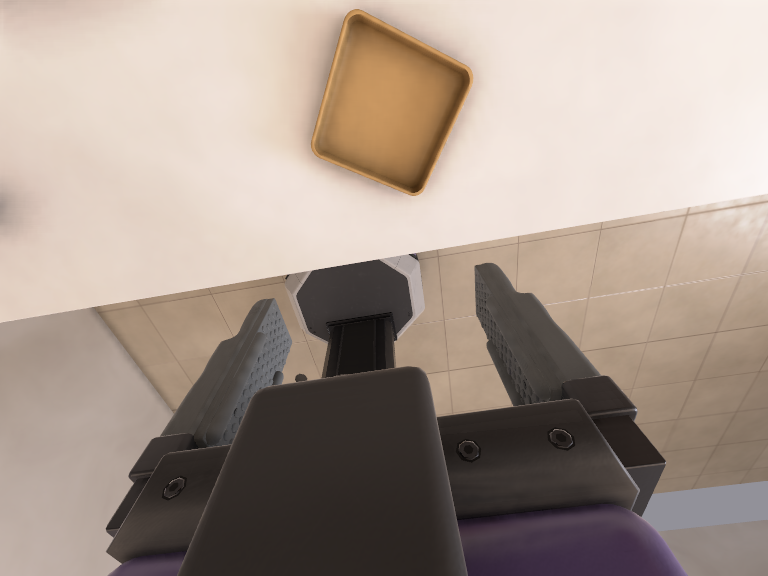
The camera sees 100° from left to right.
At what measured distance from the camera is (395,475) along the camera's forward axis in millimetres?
39

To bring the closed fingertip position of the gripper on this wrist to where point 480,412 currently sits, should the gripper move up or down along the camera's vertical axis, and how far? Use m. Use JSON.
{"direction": "down", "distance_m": 0.018}

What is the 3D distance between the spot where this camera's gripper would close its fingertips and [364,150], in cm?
17.5

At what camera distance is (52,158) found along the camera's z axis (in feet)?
0.907

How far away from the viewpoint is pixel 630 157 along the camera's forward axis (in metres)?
0.288

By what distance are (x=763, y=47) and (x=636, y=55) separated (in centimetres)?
9.9

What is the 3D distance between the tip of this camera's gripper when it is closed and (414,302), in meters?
1.000

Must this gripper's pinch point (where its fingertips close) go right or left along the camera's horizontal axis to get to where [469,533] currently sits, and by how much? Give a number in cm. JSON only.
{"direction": "right", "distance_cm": 1.7}

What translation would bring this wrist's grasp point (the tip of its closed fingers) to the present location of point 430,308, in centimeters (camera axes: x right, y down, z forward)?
(21.5, 8.5, 130.5)

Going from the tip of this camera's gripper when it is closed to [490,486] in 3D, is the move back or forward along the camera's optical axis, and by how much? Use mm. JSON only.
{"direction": "back", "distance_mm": 101}

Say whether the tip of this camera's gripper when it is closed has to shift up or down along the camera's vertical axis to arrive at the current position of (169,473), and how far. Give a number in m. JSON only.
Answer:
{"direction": "down", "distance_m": 0.032}

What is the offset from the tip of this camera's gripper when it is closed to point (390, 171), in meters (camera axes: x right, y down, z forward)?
(0.009, -0.113, 0.128)

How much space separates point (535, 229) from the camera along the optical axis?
1.051 feet

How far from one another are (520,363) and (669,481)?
3.205 m

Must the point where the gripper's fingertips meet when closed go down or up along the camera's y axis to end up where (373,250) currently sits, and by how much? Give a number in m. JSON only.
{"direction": "up", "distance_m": 0.047}

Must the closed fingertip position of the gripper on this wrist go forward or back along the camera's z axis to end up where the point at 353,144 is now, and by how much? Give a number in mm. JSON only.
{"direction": "forward", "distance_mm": 116}

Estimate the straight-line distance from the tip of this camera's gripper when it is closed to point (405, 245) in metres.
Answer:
0.177

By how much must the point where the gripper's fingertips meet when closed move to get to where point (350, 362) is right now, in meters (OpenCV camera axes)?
(-0.100, 0.221, 0.829)

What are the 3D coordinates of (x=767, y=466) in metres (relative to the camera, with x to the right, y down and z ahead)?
(2.615, 1.217, 2.186)

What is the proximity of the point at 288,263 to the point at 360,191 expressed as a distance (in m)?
0.106
